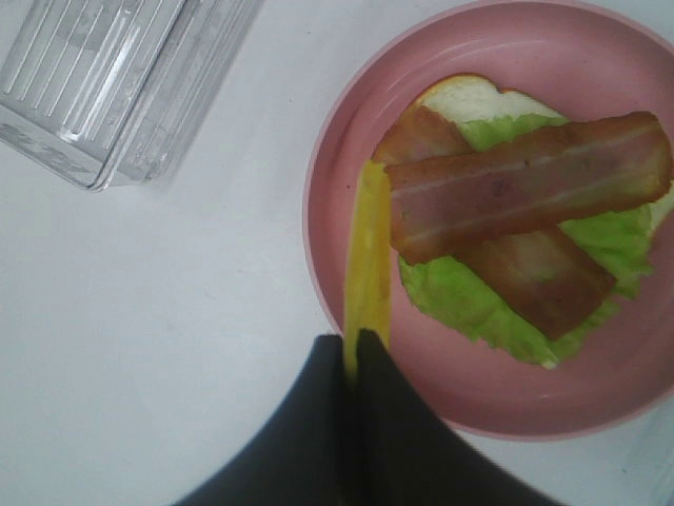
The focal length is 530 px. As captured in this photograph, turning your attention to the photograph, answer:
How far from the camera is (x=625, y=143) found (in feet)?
0.78

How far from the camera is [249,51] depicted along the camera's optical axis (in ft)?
1.00

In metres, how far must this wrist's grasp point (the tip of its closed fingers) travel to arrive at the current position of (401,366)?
0.16

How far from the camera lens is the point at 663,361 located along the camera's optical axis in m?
0.25

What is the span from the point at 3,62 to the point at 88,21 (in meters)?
0.06

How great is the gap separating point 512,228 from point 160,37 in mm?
226

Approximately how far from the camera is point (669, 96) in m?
0.26

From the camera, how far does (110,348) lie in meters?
0.32

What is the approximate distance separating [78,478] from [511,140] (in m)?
0.32

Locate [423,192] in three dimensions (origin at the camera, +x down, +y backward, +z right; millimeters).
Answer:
(-20, -251, 42)

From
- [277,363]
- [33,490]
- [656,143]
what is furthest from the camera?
[33,490]

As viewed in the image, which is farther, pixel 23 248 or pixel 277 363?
pixel 23 248

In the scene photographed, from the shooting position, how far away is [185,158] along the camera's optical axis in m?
0.31

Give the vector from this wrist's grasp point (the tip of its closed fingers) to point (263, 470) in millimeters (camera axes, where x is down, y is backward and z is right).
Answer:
(-1, 52, -10)

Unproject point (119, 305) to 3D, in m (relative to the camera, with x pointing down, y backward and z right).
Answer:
(0.043, -0.317, -0.130)

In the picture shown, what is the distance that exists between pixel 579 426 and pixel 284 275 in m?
0.17

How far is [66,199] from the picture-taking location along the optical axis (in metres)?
0.32

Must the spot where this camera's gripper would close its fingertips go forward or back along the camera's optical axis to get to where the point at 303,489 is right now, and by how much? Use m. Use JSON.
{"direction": "back", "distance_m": 0.057}

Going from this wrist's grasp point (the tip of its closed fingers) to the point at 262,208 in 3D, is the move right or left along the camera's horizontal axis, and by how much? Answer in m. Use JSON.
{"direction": "left", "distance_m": 0.043}

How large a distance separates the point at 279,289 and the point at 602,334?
0.17 metres

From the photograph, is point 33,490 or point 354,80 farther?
point 33,490

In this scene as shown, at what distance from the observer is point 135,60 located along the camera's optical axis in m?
0.31

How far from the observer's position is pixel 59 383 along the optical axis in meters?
0.32

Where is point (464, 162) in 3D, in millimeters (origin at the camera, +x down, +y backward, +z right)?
(-34, -251, 61)

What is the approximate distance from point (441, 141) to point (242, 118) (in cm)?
11.9

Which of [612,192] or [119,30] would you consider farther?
[119,30]

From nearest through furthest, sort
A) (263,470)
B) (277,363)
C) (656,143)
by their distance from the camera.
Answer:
(263,470)
(656,143)
(277,363)
